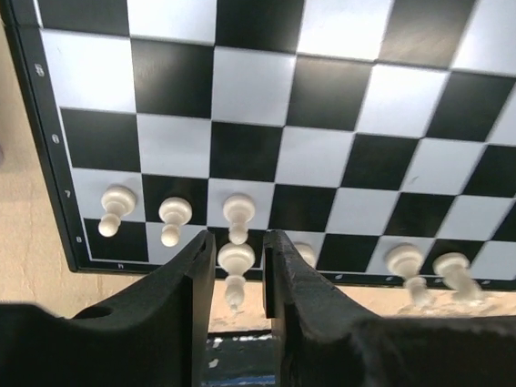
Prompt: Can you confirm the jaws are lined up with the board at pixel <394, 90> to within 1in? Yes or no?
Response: no

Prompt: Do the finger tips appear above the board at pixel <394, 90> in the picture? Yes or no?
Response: no

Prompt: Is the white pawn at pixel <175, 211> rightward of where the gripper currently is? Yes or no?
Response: no

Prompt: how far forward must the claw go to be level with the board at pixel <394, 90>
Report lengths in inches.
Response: ~2.1in

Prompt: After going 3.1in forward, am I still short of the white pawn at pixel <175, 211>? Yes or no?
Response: no

